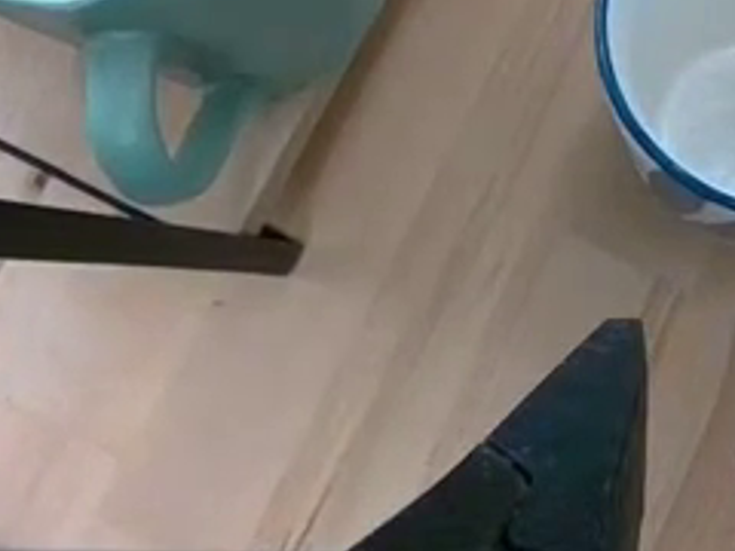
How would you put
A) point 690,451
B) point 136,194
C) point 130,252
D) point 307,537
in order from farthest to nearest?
point 307,537 → point 690,451 → point 130,252 → point 136,194

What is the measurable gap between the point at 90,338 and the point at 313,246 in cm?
7.5

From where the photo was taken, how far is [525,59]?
1.021 ft

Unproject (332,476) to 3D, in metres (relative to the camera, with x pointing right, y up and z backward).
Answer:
(-0.009, -0.060, -0.315)

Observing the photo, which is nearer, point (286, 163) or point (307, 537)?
point (286, 163)

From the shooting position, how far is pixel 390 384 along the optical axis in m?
0.313

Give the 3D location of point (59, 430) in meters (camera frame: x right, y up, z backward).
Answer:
(-0.091, -0.046, -0.341)

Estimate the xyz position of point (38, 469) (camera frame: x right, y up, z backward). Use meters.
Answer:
(-0.096, -0.058, -0.341)

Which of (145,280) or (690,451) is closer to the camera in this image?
(690,451)

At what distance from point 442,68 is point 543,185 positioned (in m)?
0.051

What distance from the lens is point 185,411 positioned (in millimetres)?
330

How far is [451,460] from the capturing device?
0.306m

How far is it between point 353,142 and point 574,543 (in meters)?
0.271

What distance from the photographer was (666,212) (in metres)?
0.294

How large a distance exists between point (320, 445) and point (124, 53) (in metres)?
0.151

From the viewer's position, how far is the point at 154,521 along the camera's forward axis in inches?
12.97

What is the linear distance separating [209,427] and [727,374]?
6.24 inches

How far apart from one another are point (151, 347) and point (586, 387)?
0.868ft

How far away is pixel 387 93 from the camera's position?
32.3 cm

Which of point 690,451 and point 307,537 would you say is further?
point 307,537

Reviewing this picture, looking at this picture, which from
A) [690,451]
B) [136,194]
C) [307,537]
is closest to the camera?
[136,194]

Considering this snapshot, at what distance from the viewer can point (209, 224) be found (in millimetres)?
285

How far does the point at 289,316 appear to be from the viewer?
0.324 metres
